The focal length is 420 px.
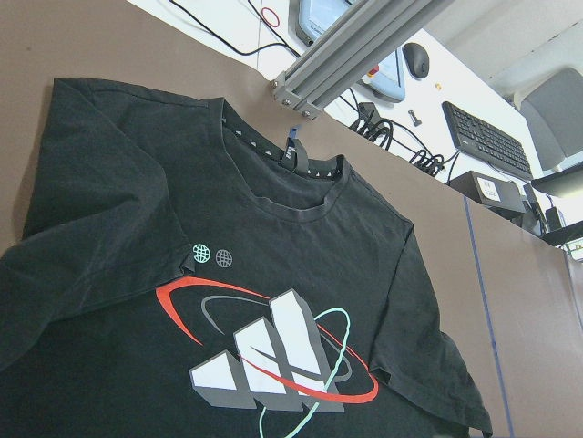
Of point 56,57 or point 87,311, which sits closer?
point 87,311

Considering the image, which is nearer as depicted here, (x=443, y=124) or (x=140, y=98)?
(x=140, y=98)

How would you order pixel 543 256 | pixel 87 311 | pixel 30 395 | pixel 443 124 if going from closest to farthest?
pixel 30 395 < pixel 87 311 < pixel 543 256 < pixel 443 124

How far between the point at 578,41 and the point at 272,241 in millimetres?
2233

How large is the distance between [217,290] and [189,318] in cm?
3.7

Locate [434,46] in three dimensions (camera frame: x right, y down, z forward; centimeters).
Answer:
(43.1, -52.5, 127.6)

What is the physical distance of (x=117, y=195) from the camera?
12.57 inches

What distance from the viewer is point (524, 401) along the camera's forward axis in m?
0.647

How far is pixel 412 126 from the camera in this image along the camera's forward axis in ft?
3.211

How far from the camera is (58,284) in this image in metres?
0.263

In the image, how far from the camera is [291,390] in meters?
0.390

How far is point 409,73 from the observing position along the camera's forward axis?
108.8cm

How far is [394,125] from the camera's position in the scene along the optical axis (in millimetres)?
931

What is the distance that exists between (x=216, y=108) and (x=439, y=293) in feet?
1.325

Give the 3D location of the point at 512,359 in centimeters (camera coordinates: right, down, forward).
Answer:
(35.1, 21.9, 67.2)

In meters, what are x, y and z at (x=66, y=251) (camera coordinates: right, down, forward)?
(-0.145, 0.019, 0.273)

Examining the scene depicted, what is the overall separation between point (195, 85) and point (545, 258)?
2.736ft

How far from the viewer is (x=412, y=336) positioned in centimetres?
52.0

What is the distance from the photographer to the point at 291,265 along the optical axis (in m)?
0.446

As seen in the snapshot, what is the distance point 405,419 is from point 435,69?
1.030 m

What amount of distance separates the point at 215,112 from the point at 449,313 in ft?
1.398

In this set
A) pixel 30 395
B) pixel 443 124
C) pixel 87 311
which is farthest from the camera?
pixel 443 124

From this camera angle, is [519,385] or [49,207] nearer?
[49,207]
